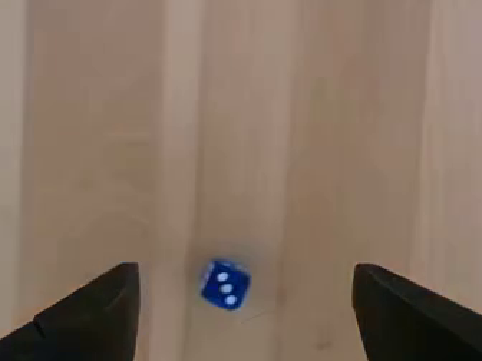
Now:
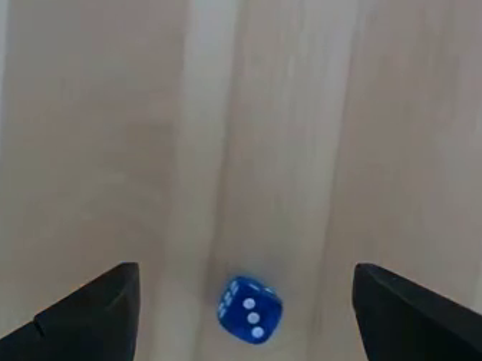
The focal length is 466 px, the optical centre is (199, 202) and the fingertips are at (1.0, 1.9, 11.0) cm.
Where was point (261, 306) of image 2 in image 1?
[234, 279]
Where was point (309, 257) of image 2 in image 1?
[271, 240]
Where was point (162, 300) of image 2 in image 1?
[155, 281]
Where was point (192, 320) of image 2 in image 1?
[180, 296]
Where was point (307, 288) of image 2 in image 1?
[271, 265]
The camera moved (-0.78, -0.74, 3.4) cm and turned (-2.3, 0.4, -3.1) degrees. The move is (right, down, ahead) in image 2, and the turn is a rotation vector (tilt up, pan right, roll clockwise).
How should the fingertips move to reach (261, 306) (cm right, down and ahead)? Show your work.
Match in image 1: (234, 279)
Lens distortion: small
Without the rotation = (234, 279) rotated by (2.3, -0.4, 3.1) degrees = (227, 262)
Shift in y = 262 - 306 = -44 px
Pixels from centre = 262 - 202 = 60 px
Depth = (focal length * move down - pixels from centre * move ahead) / shift = (466 * (-0.74) - 60 * 3.4) / (-44) = (-344.84 - 204) / (-44) = -548.84 / (-44) = 12.5 cm
Right of the camera = (x - centre x) * depth / focal length = (261 - 199) * 12.5 / 466 = 1.7 cm
Down from the camera = (y - centre y) * depth / focal length = (306 - 202) * 12.5 / 466 = 2.8 cm
From the fingertips = (right, down, depth) - fingertips = (1.7, 2.8, 12.5) - (1.0, 1.9, 11.0) = (0.7, 0.9, 1.5) cm
Is that point where the fingertips would close? maybe
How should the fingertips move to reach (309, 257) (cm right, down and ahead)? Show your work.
Match in image 1: (271, 240)
Lens distortion: small
Without the rotation = (271, 240) rotated by (2.3, -0.4, 3.1) degrees = (266, 225)
Shift in x = 266 - 309 = -43 px
Pixels from centre = 266 - 199 = 67 px
Depth = (focal length * move right - pixels from centre * move ahead) / shift = (466 * (-0.78) - 67 * 3.4) / (-43) = (-363.48 - 227.8) / (-43) = -591.28 / (-43) = 13.8 cm
Right of the camera = (x - centre x) * depth / focal length = (309 - 199) * 13.8 / 466 = 3.3 cm
Down from the camera = (y - centre y) * depth / focal length = (257 - 202) * 13.8 / 466 = 1.6 cm
From the fingertips = (right, down, depth) - fingertips = (3.3, 1.6, 13.8) - (1.0, 1.9, 11.0) = (2.3, -0.3, 2.8) cm
Is that point where the fingertips would close? no
